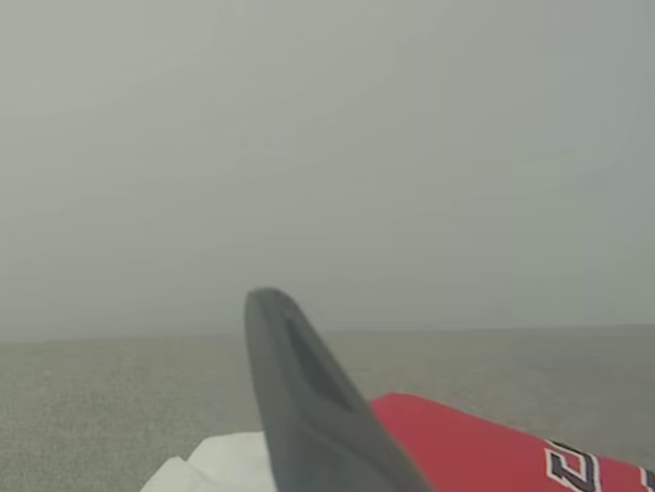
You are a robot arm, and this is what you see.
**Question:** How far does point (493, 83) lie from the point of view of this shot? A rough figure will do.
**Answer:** about 0.70 m

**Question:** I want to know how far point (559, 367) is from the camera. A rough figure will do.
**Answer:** about 0.52 m

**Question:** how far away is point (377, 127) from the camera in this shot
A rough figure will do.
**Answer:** about 0.67 m

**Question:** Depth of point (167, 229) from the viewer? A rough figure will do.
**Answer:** about 0.63 m

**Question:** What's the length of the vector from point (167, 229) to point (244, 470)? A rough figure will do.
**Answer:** about 0.33 m

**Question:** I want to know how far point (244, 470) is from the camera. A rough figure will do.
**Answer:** about 0.34 m

